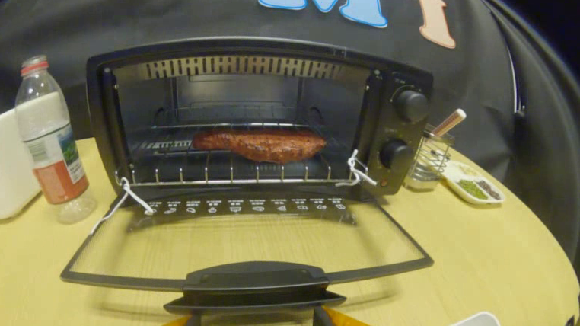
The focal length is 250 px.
pixel x=352, y=229 z-depth:
0.258 m
pixel x=243, y=280 distance from the dropped door at x=248, y=246:
0.096 m
range pixel x=53, y=217 to pixel x=352, y=229:
0.402 m
camera-nearest of pixel x=385, y=100 and pixel x=409, y=199:
Pixel x=385, y=100
the dropped door at x=248, y=246 depth estimate:
0.219 m
3D dist pixel x=414, y=285 to pixel x=409, y=199:
0.173 m
less depth (pixel x=243, y=280 vs pixel x=53, y=217):
Pixel x=243, y=280
